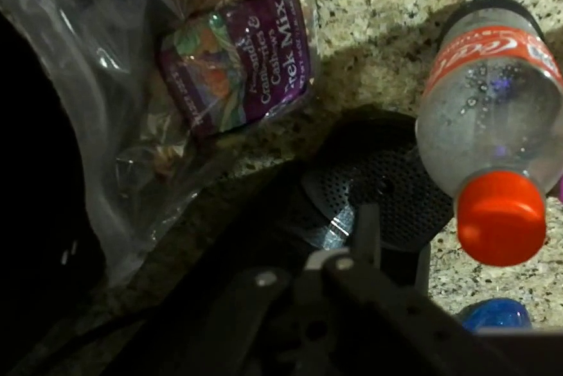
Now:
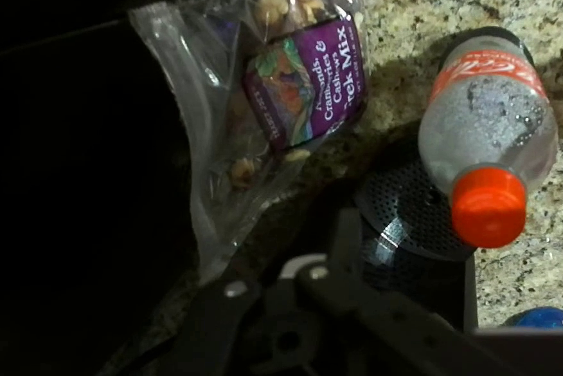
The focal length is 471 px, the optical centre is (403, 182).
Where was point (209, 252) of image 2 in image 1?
[118, 249]
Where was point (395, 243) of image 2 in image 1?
[346, 232]
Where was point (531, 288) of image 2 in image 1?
[488, 279]
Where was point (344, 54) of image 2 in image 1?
[283, 31]
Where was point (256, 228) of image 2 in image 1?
[202, 209]
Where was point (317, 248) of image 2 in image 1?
[256, 239]
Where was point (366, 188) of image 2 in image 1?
[315, 173]
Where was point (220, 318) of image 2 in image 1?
on the gripper
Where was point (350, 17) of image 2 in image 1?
out of view
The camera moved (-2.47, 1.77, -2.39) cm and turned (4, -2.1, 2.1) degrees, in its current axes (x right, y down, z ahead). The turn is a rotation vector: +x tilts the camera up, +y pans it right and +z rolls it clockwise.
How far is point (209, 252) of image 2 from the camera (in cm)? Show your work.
Same point in image 1: (118, 249)
Lens distortion: small
Without the rotation = (118, 249) rotated by (-4, 2.1, -2.1) degrees = (141, 291)
Disparity in x = 141 - 209 = -68 px
Pixels from centre = 141 - 403 = -262 px
Depth = (focal length * move right - pixels from centre * move ahead) / disparity = (471 * (-2.47) - (-262) * (-2.39)) / (-68) = (-1163.37 - 626.18) / (-68) = -1789.55 / (-68) = 26.3 cm
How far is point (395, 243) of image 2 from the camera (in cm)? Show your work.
Same point in image 1: (346, 232)
Lens distortion: small
Without the rotation = (346, 232) rotated by (-4, 2.1, -2.1) degrees = (365, 267)
Disparity in x = 365 - 395 = -30 px
Pixels from centre = 365 - 403 = -38 px
Depth = (focal length * move right - pixels from centre * move ahead) / disparity = (471 * (-2.47) - (-38) * (-2.39)) / (-30) = (-1163.37 - 90.82) / (-30) = -1254.19 / (-30) = 41.8 cm
